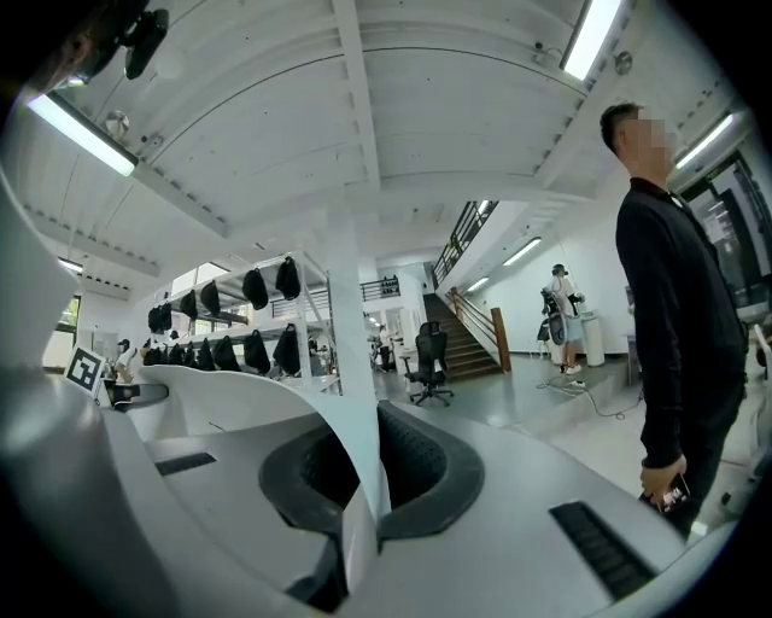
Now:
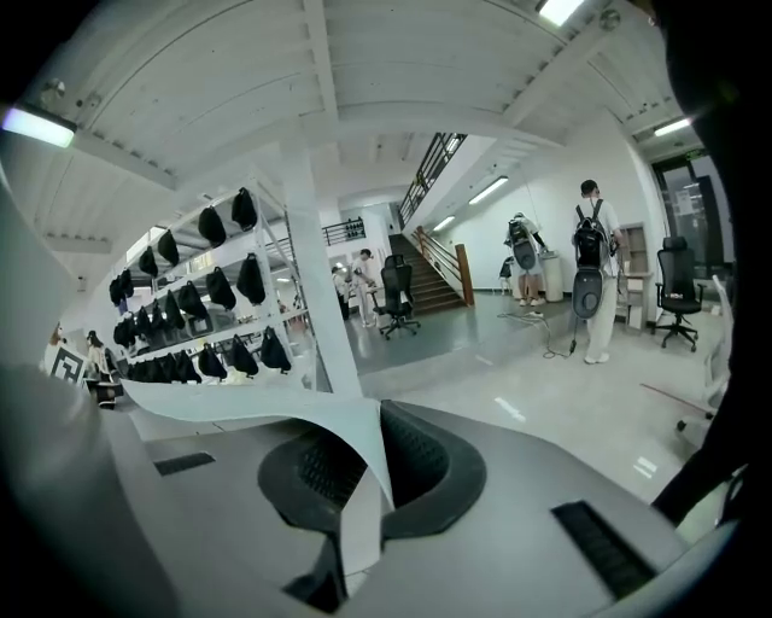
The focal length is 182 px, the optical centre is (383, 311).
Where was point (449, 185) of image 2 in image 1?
[483, 248]
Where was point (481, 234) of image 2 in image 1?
[516, 294]
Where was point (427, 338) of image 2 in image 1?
[461, 409]
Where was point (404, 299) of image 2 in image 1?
[438, 368]
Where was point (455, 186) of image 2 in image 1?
[489, 249]
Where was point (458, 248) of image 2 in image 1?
[494, 311]
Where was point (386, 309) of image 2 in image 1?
[418, 376]
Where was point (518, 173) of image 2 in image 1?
[550, 232]
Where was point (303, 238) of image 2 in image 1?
[342, 306]
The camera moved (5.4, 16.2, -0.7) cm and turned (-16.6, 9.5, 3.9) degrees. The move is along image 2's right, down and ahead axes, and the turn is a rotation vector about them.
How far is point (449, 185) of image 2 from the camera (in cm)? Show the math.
In image 1: (483, 248)
Lens distortion: too large to triangulate
Estimated depth ≈ 296.5 cm
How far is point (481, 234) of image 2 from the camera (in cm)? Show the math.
In image 1: (516, 294)
Lens distortion: too large to triangulate
Estimated depth ≈ 403.7 cm
